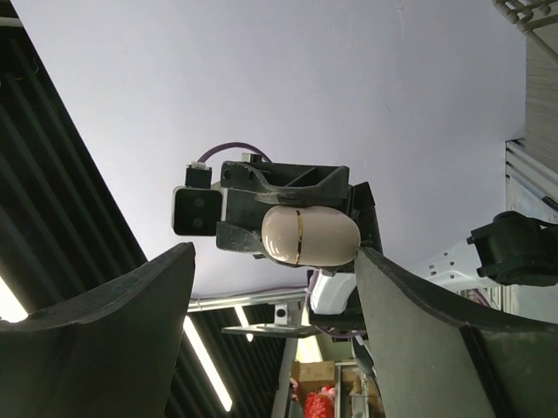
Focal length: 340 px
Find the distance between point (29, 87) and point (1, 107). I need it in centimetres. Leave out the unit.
24.2

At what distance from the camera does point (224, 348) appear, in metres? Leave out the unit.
3.280

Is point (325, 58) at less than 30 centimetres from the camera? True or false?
False.

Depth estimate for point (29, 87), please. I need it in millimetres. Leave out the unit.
1942

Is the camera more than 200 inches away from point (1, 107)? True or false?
False.

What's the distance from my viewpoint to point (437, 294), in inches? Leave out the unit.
3.4

